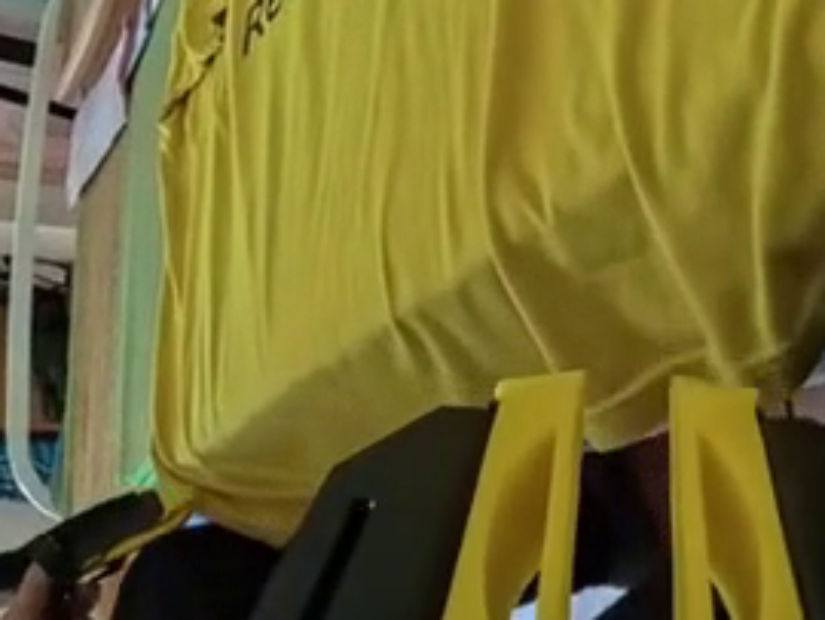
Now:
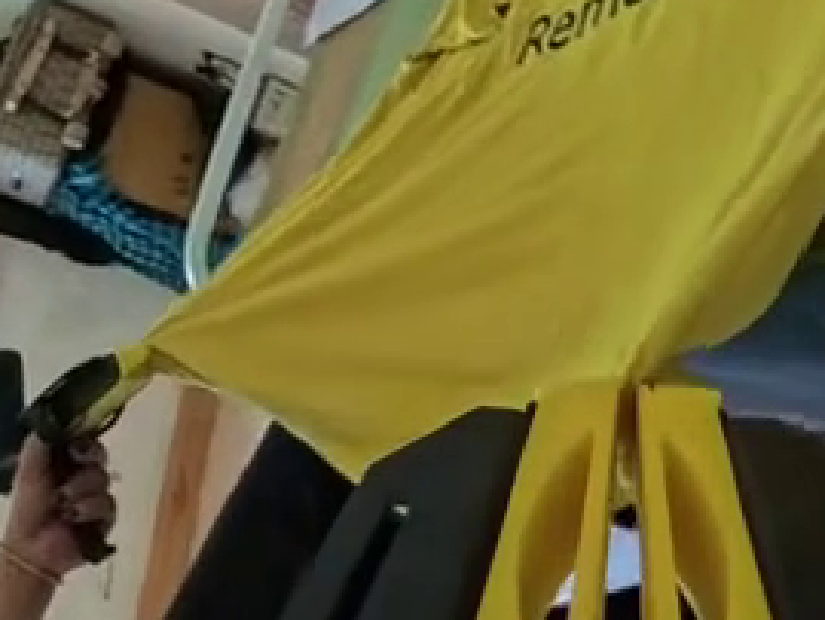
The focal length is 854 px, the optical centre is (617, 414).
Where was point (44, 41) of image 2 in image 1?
out of view
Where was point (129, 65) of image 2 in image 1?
out of view
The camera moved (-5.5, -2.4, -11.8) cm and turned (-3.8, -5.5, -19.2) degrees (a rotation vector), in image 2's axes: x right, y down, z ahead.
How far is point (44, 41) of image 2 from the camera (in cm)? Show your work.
Match in image 1: out of view, so can't triangulate
Estimated depth ≈ 216.1 cm
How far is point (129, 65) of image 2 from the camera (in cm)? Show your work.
Match in image 1: out of view, so can't triangulate
Estimated depth ≈ 248.1 cm
